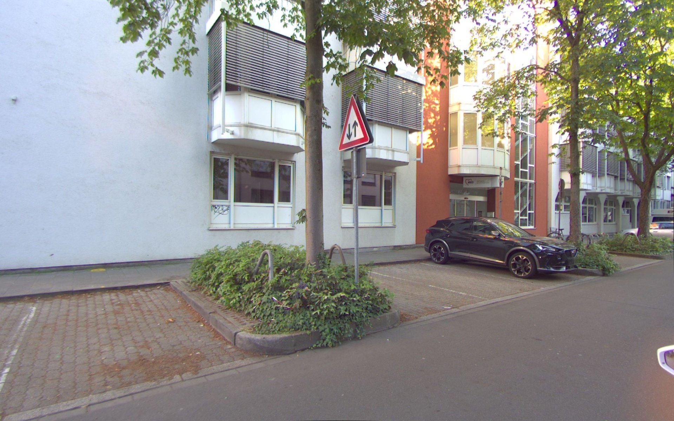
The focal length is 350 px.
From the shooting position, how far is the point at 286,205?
11.3m

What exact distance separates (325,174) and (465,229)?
4961mm

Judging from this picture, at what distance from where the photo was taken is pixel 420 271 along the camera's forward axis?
918 centimetres

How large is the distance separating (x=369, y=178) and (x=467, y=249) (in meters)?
7.24

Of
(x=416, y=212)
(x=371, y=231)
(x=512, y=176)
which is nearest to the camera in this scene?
(x=371, y=231)

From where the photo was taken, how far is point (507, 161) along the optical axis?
66.5 feet

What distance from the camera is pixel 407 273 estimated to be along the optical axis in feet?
29.1

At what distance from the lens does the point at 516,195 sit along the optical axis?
2114 cm

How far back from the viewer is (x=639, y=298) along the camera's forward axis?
649 centimetres

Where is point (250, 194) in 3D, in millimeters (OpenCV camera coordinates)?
(-3699, -735, 14418)

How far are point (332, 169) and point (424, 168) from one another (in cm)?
541

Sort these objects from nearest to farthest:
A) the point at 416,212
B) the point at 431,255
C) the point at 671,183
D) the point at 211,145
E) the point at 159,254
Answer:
the point at 159,254 → the point at 211,145 → the point at 431,255 → the point at 416,212 → the point at 671,183

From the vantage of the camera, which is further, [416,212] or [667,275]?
[416,212]

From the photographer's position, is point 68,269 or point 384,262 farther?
point 384,262

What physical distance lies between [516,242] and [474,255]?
4.55ft

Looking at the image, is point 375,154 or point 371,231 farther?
point 371,231

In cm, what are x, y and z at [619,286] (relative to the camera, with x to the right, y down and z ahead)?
(625, 156, 770)

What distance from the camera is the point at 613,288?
7498mm

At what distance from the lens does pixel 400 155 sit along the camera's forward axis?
41.6ft

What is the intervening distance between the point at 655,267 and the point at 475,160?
763cm

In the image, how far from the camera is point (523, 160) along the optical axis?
24.1 meters

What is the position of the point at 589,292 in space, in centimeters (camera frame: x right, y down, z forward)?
(510, 156, 706)

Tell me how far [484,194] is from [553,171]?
7.49 meters
